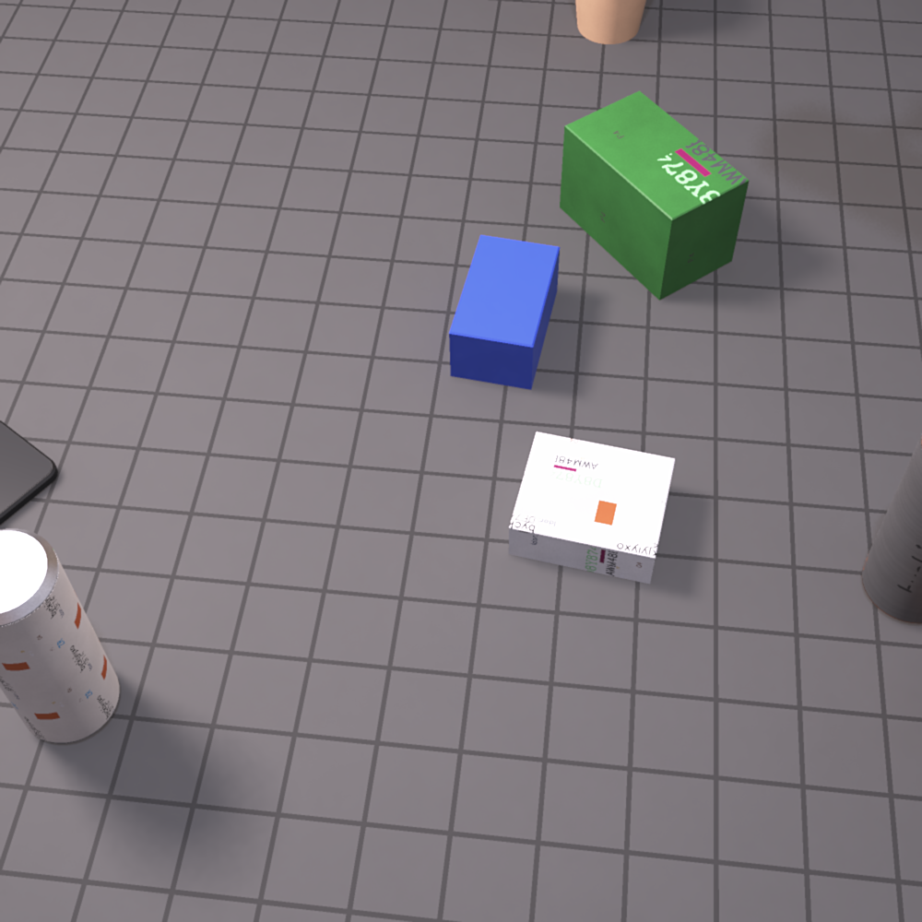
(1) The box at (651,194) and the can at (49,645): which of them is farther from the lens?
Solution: The box lies farther out.
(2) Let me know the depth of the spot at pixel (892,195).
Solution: That's 93.2 cm.
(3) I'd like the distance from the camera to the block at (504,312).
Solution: It's 81.1 cm away.
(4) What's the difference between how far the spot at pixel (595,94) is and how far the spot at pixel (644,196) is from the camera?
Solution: The spot at pixel (595,94) is 17.7 cm farther back.
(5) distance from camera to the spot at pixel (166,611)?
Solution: 73.6 cm from the camera.
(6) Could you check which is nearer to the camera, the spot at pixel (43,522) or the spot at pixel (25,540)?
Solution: Should be the spot at pixel (25,540).
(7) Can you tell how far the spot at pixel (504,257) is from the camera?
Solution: 84.0 cm from the camera.
